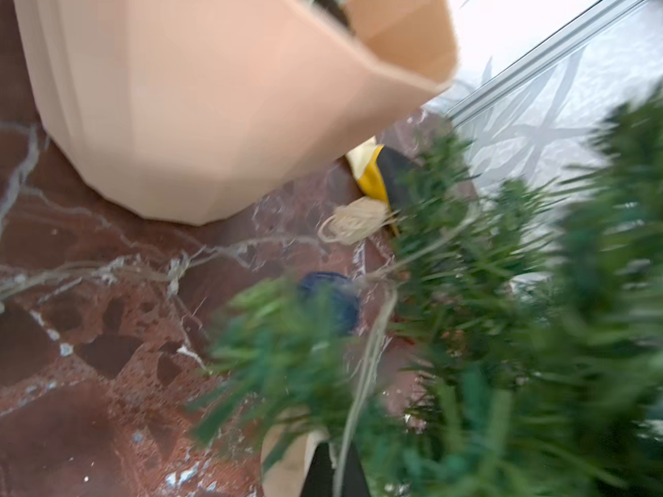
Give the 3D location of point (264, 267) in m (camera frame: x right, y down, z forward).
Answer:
(-0.056, 0.015, 0.286)

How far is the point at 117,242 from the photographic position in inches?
8.53

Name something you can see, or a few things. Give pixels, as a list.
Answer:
- blue ball (330,303)
- cream woven ball (352,226)
- branches (587,330)

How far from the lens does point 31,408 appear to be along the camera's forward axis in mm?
165

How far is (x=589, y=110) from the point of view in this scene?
0.62 m

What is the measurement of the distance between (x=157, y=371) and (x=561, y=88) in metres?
0.77

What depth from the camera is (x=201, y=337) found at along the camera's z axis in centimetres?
23.2

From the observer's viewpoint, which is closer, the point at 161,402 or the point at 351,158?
the point at 161,402

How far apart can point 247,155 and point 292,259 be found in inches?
6.24

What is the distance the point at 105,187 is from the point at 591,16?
0.75 m

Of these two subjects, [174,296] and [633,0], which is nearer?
[174,296]

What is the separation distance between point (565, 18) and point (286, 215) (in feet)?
2.00

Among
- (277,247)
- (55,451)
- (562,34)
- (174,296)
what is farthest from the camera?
(562,34)

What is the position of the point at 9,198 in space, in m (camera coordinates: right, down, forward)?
(-0.174, -0.025, 0.187)

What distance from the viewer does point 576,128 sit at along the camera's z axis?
2.099 ft

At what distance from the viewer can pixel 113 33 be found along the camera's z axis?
0.384 feet

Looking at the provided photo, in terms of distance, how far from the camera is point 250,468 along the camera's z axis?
22.5 centimetres

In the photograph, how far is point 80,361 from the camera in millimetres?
184
